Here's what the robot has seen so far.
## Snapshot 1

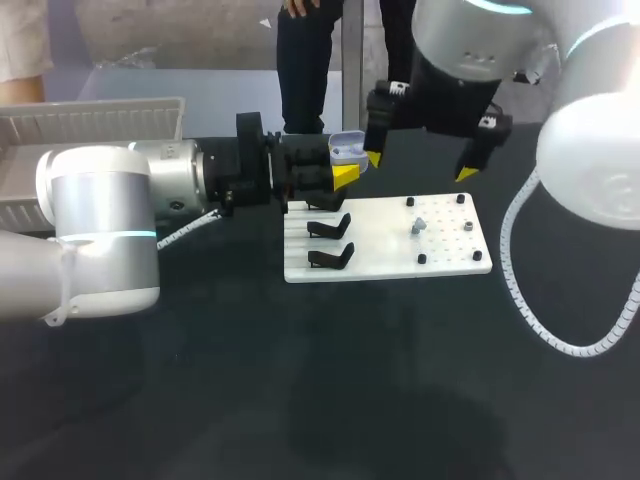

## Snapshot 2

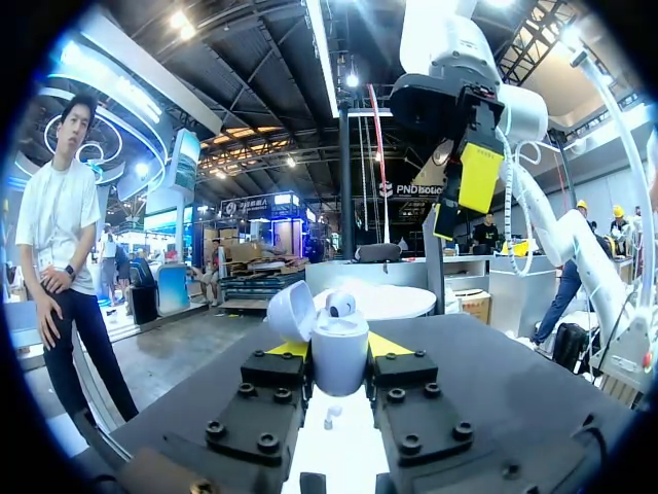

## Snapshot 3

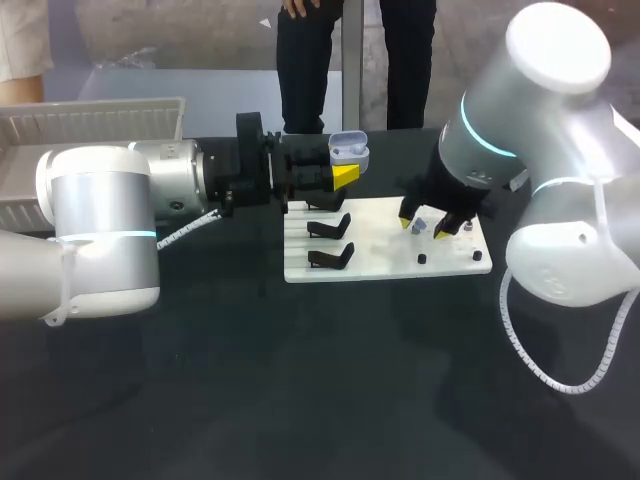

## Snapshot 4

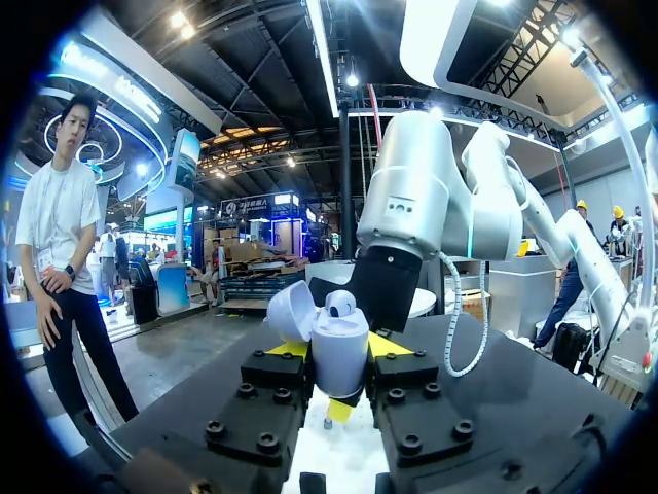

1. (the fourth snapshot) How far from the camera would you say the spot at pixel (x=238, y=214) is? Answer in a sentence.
The depth of the spot at pixel (x=238, y=214) is 17.9 ft.
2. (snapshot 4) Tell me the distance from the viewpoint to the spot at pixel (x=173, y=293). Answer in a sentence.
Seen from the camera, the spot at pixel (x=173, y=293) lies at a depth of 7.4 ft.
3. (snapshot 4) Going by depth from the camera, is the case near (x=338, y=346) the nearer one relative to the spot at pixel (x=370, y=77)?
yes
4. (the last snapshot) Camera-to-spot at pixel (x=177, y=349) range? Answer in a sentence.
The z-distance from the camera to the spot at pixel (x=177, y=349) is 4.9 ft.
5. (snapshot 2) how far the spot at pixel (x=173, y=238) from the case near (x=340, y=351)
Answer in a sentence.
Taking depth into account, the spot at pixel (x=173, y=238) and the case near (x=340, y=351) are 14.7 ft apart.
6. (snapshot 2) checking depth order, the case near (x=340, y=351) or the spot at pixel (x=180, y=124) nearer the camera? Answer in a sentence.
Measured from the camera, the closer of the case near (x=340, y=351) and the spot at pixel (x=180, y=124) is the case near (x=340, y=351).
